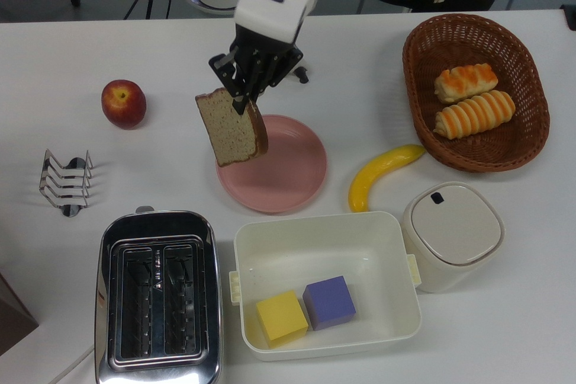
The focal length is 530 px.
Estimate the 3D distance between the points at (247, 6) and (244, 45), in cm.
9.8
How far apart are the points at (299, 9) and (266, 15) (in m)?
0.036
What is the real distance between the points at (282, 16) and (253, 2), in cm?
3.2
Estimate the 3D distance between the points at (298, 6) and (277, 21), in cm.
2.9
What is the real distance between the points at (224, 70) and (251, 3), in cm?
12.1
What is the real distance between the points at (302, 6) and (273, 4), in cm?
3.0
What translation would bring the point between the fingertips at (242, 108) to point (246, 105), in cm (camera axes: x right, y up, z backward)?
0.6, 0.3, 0.4
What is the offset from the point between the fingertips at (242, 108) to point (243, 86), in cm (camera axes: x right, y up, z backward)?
0.4, 1.7, 5.5
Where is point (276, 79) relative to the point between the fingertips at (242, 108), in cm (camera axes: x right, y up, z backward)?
4.7, 3.1, 3.5
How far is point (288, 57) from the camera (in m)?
0.681
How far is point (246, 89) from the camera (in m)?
0.680
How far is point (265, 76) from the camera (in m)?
0.671
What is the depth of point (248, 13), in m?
0.518
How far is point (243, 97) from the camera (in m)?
0.700
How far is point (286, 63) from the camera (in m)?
0.686
